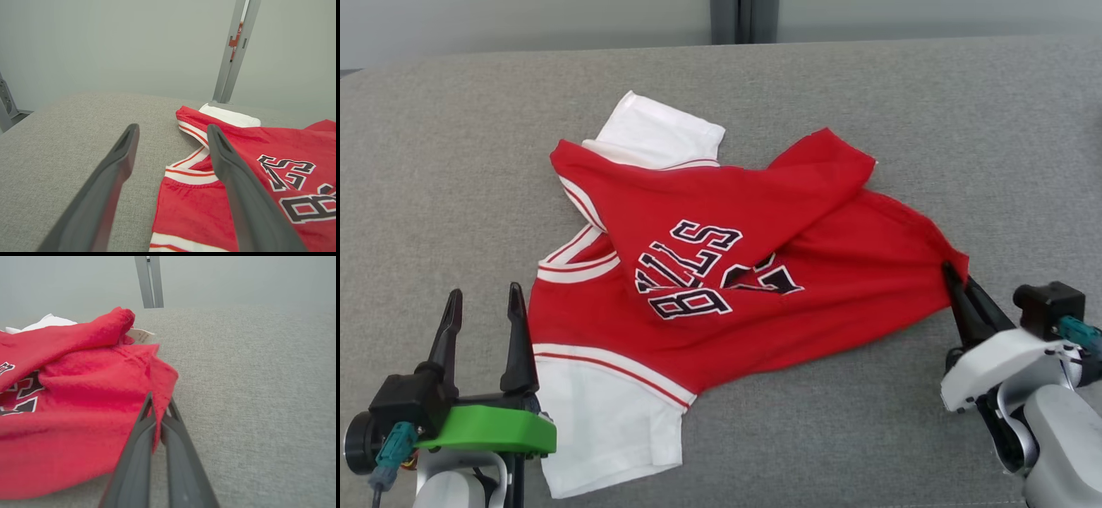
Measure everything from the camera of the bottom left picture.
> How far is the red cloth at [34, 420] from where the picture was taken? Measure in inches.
4.8 inches
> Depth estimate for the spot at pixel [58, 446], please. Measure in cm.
12.1 centimetres
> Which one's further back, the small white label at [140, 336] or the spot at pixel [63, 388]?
the small white label at [140, 336]
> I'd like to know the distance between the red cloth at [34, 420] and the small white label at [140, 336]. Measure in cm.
15.1 centimetres
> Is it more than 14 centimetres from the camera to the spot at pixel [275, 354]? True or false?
true
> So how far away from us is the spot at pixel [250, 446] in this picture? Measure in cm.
13.3 centimetres
